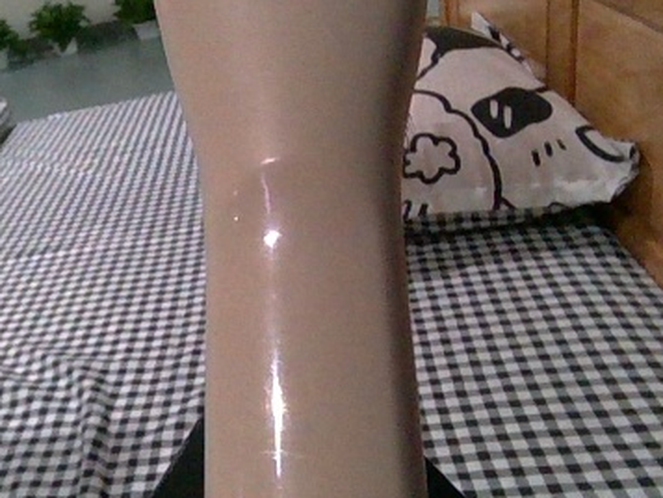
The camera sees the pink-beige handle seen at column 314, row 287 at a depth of 7.9 cm.
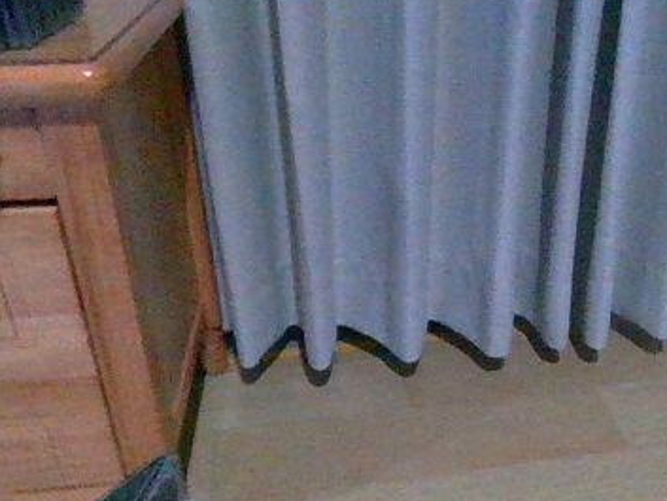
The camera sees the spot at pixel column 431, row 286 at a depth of 99.4 cm.
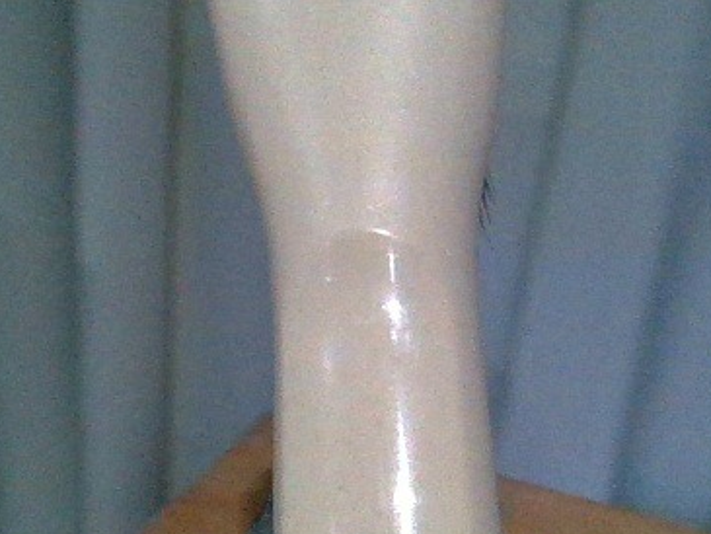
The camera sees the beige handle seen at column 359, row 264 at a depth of 8.0 cm.
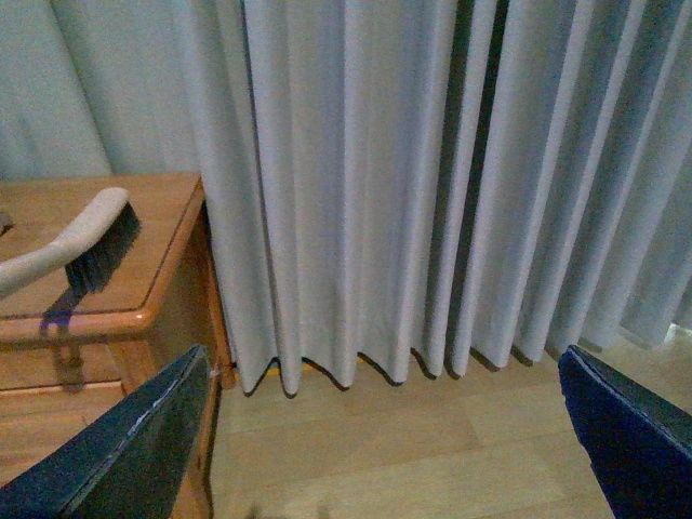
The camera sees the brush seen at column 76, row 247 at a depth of 41.5 cm.
